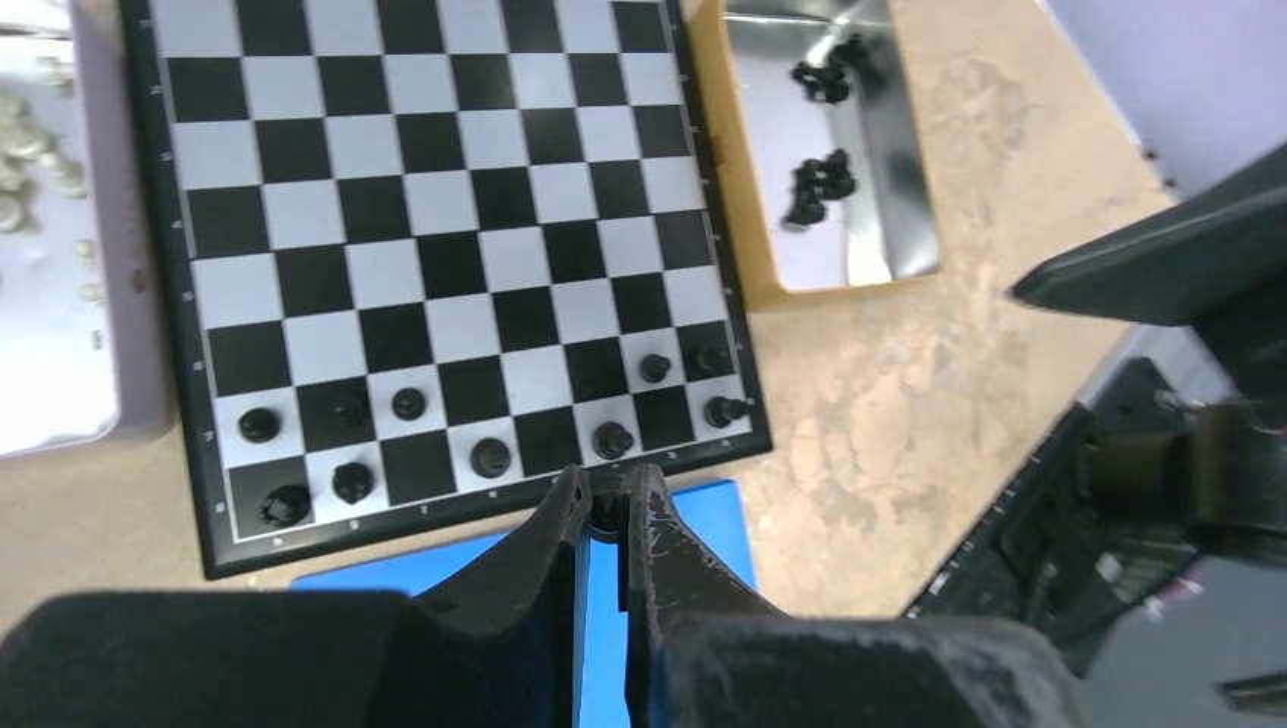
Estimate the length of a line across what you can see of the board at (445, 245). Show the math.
Real size ≈ 27.5 cm
Opposite edges: (167, 289), (720, 203)
Apparent size = √((720 − 167)² + (289 − 203)²) = 560 px
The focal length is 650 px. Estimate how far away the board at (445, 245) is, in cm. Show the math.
Distance from the camera = focal length × real size ÷ apparent size = 650 × 27.5 ÷ 560 = 31.9 cm
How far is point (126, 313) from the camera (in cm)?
26.1
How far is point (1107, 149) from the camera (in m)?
0.505
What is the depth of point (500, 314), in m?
0.328
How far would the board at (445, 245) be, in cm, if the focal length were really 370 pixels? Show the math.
Distance from the camera = focal length × real size ÷ apparent size = 370 × 27.5 ÷ 560 = 18.2 cm
